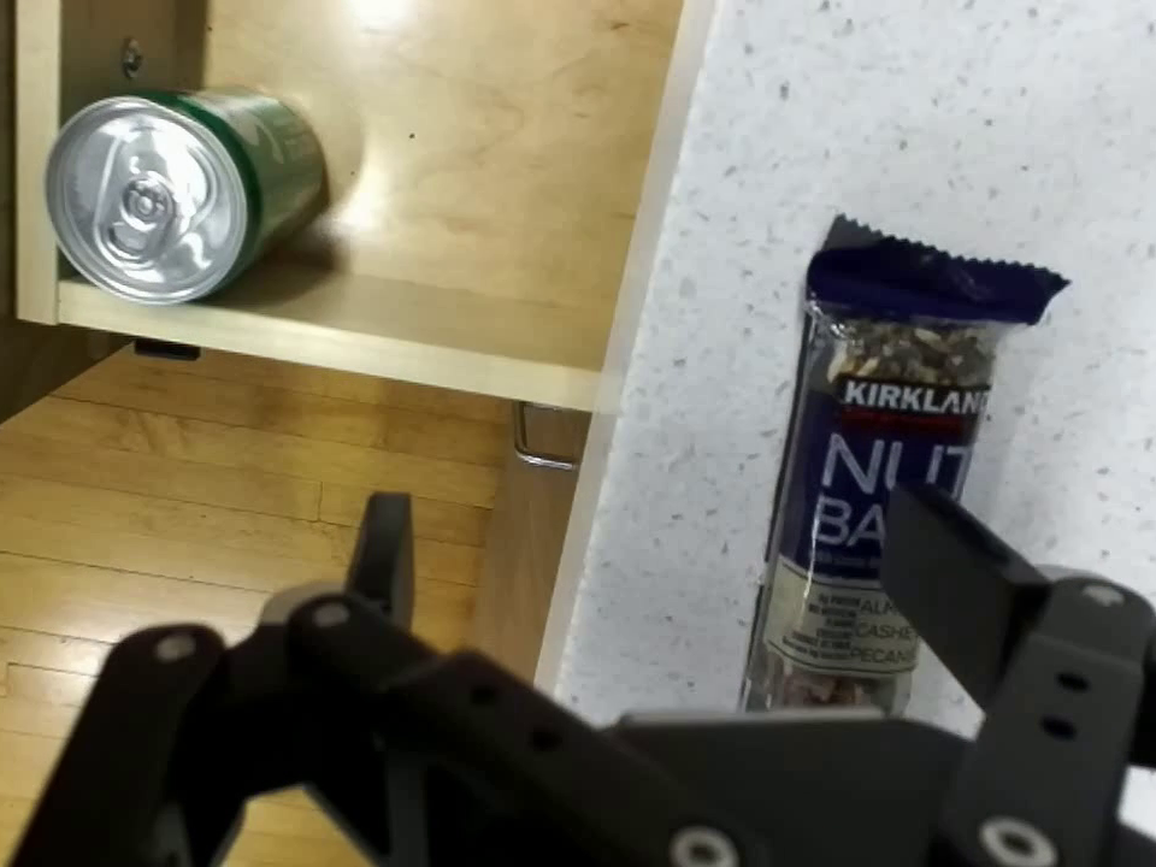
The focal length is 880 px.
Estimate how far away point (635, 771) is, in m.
0.077
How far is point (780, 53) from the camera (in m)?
0.173
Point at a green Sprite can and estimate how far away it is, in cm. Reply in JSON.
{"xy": [183, 170], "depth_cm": 23.0}
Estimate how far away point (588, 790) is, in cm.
7.5
